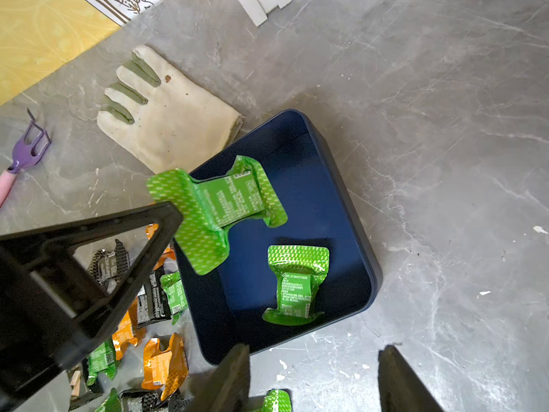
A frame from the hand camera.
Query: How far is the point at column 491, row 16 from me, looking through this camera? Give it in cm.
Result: 23.0
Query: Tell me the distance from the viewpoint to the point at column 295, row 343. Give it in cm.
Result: 27.8
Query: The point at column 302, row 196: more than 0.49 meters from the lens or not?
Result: no
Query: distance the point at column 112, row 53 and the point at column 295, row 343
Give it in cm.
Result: 53.7
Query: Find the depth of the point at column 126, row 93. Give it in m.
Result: 0.442
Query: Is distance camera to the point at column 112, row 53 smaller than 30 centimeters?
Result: no
